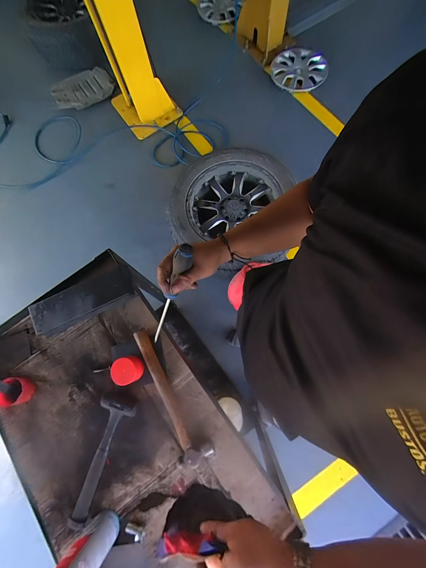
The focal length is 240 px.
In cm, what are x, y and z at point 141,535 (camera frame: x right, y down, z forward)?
(-15.4, 54.0, 51.6)

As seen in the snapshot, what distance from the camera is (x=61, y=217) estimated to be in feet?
5.642

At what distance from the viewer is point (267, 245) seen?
446 millimetres

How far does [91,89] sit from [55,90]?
0.856 feet

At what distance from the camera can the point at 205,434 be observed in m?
0.574

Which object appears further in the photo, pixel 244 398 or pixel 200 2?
pixel 200 2

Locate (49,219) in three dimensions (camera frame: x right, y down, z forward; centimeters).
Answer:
(-112.2, -44.1, 164.7)

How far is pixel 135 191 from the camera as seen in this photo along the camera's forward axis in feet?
6.083

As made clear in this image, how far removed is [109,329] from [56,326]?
0.427 ft

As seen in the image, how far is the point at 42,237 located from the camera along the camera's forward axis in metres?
1.690

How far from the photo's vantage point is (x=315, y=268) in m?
0.252

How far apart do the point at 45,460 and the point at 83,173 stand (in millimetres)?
1731

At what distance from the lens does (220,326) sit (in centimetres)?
139.4

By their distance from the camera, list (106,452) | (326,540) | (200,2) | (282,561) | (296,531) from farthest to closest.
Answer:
(200,2) → (326,540) → (106,452) → (296,531) → (282,561)

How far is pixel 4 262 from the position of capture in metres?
1.629

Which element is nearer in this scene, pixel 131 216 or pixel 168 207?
pixel 168 207

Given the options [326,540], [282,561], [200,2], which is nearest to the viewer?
[282,561]

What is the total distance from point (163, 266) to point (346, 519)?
1.597 metres

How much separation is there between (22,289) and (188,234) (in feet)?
4.583

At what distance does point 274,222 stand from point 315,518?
1527 millimetres

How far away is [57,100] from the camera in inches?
74.86

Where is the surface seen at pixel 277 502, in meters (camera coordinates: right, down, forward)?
(0.142, 0.481, 0.528)

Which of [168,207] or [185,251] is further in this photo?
[168,207]
